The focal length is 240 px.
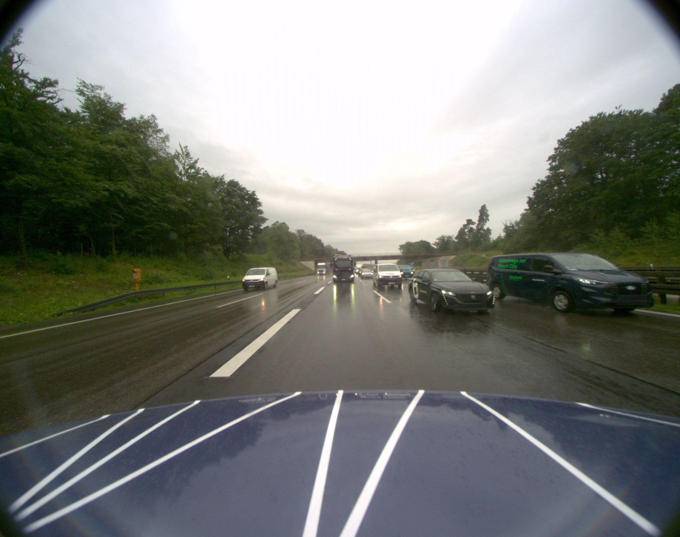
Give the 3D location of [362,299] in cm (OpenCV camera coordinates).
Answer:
(113, 148, 1247)

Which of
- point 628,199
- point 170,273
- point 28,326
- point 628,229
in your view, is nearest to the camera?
point 28,326

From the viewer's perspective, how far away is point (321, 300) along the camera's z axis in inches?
500

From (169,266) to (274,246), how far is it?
43.2 m

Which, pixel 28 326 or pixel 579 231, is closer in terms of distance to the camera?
pixel 28 326

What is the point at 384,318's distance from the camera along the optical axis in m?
7.65

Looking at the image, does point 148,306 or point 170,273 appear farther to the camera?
point 170,273

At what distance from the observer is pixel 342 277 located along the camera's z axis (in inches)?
1090

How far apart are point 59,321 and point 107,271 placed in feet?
29.7

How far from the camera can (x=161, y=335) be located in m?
6.66

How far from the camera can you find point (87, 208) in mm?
15995

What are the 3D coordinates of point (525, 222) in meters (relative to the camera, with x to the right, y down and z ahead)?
(48.82, -12.92, 63.26)

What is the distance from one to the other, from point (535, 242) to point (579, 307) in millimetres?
69214

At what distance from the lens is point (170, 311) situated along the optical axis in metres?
11.0

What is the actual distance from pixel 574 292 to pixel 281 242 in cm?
6905

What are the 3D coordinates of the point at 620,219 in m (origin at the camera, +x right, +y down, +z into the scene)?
(47.02, -8.67, 40.21)

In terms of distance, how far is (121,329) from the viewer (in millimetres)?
7492

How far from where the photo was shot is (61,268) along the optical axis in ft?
47.4

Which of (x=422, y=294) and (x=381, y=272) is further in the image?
(x=381, y=272)

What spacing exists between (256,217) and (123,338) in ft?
114

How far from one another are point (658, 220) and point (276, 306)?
58.3m

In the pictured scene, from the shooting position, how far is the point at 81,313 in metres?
10.7

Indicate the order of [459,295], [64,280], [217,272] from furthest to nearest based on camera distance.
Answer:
[217,272] → [64,280] → [459,295]
